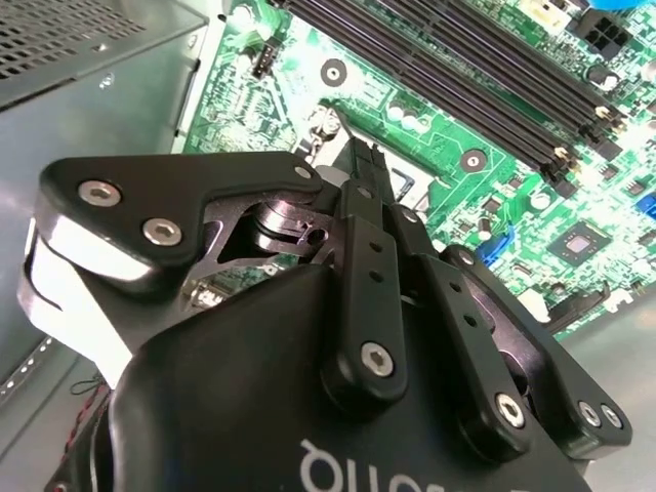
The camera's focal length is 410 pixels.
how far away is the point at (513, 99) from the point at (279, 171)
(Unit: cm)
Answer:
11.2 centimetres
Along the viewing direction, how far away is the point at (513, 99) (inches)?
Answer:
6.6 inches
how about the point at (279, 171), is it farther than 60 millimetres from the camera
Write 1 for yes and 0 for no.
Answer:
1
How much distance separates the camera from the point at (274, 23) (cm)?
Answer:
16.7 centimetres
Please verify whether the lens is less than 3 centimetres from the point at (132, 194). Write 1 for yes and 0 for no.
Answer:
0
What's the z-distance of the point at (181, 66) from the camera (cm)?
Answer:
18.0 centimetres
